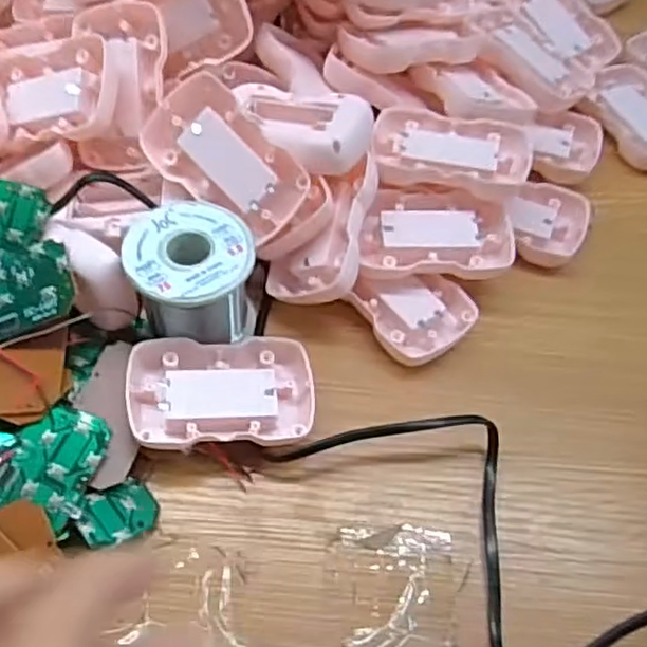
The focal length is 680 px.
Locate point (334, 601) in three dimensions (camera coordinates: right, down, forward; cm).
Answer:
(0.4, 12.5, 29.8)

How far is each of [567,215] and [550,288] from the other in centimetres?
4.7

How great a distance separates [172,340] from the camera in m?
0.333

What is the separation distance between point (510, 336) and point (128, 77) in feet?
0.839

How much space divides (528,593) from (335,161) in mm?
229

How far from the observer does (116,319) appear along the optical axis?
0.344 meters

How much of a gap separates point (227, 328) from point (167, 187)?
0.083 m

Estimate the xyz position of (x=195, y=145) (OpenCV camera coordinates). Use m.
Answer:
(-0.069, -0.093, 0.360)

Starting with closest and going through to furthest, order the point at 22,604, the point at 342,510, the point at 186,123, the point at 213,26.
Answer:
1. the point at 22,604
2. the point at 342,510
3. the point at 186,123
4. the point at 213,26

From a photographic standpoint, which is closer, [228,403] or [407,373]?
[228,403]

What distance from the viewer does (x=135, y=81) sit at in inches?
15.00

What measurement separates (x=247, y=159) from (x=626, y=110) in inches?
11.00

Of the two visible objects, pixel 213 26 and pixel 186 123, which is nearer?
pixel 186 123

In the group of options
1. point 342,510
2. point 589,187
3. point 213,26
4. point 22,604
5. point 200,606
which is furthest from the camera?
point 589,187

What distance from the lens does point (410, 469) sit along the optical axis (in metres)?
0.342

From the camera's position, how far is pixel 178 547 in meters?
0.304

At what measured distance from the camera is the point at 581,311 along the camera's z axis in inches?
16.30

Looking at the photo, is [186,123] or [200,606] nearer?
[200,606]

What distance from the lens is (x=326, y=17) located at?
46.1 centimetres

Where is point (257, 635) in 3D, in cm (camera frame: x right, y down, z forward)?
(-2.9, 13.6, 28.5)

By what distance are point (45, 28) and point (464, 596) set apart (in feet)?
1.277

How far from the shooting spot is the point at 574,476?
1.135 ft

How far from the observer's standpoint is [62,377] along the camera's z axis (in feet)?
1.031
